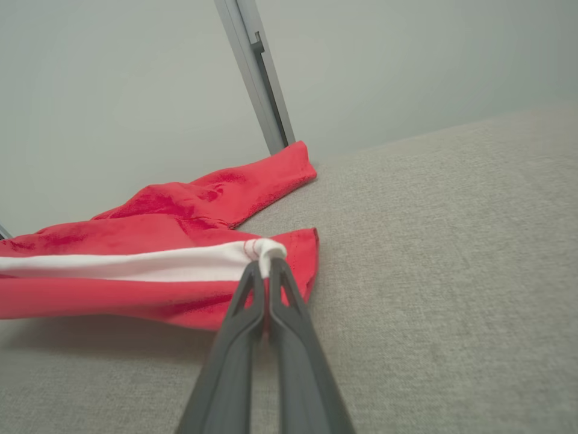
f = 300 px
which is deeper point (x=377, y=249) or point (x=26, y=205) Point (x=26, y=205)
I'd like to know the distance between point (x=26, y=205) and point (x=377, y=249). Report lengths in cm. Approx. 110.9 cm
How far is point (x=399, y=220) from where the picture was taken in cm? Approx. 21.7 cm
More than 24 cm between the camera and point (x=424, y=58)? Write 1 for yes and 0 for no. 1
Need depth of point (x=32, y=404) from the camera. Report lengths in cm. Approx. 16.9 cm
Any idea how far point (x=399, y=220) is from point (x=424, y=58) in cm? Approx. 49.4 cm
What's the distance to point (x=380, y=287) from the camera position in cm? Approx. 17.2 cm
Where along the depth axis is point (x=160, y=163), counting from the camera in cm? Approx. 74.7 cm
